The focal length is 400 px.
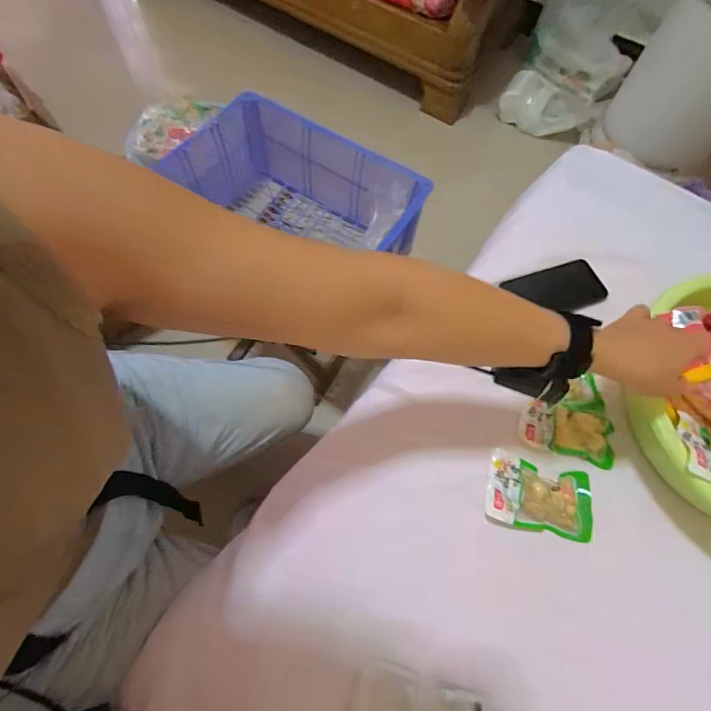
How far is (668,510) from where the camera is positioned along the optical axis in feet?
1.594

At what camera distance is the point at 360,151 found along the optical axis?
73.1 centimetres

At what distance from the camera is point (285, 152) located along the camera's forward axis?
0.806 m

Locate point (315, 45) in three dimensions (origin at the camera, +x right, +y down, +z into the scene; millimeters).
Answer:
(-159, -1237, 1610)

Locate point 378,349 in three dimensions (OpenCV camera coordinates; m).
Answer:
(0.019, -0.005, 0.324)

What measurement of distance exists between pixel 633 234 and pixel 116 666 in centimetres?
99.9

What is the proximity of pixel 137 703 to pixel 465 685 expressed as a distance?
32.7cm

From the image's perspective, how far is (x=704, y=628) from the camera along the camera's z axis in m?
0.528

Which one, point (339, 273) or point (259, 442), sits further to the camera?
point (259, 442)

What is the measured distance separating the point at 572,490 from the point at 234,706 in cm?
42.6

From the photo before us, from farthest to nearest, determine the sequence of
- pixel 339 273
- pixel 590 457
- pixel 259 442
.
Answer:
1. pixel 259 442
2. pixel 590 457
3. pixel 339 273

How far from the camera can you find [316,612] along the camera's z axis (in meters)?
0.430

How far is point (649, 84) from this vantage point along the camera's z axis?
136.4 centimetres

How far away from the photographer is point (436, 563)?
457 millimetres

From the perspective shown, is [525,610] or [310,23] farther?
[310,23]

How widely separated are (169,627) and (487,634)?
34.3cm

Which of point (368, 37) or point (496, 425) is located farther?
point (368, 37)

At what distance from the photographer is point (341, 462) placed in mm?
512

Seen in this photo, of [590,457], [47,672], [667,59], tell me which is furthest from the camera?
[667,59]

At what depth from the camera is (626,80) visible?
1.385 metres

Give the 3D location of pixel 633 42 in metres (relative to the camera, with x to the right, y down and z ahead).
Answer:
(1.061, -1.195, 1.539)

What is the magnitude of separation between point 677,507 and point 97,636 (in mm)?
666

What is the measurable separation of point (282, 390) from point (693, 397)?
1.656 ft
